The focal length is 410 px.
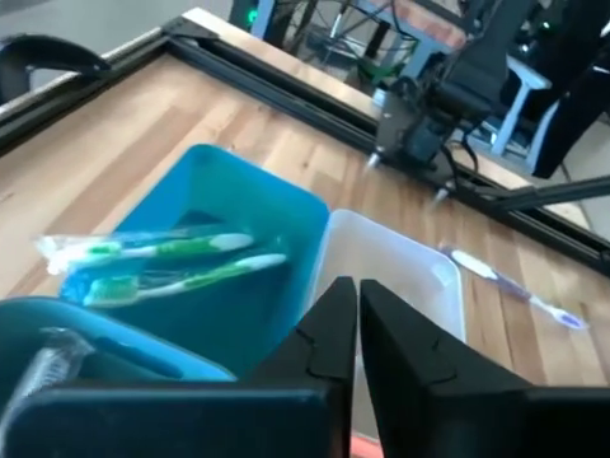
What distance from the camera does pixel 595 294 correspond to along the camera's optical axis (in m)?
0.56

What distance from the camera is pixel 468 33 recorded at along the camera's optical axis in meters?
1.39

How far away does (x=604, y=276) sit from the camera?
60.1 cm

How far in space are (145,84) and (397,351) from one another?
498 millimetres

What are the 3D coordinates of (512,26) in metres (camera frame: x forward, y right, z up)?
(0.462, 0.238, 0.233)

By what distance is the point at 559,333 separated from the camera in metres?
0.47

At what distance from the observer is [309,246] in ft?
1.16

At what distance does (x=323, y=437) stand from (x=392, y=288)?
374 mm

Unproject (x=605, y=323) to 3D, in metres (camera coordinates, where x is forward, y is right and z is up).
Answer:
(0.517, 0.392, -0.124)

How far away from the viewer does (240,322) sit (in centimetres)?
31.9

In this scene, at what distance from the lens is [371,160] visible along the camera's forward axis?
0.55 meters

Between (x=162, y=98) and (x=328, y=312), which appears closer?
(x=328, y=312)

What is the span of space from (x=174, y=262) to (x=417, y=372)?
250 millimetres

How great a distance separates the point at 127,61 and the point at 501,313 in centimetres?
50.4

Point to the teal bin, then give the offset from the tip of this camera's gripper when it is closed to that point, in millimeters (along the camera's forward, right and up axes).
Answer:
[228, 191], offset (257, -81, 53)

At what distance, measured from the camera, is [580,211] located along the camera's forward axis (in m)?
0.72

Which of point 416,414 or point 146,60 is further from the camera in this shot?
point 146,60

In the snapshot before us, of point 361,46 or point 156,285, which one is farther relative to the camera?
point 361,46
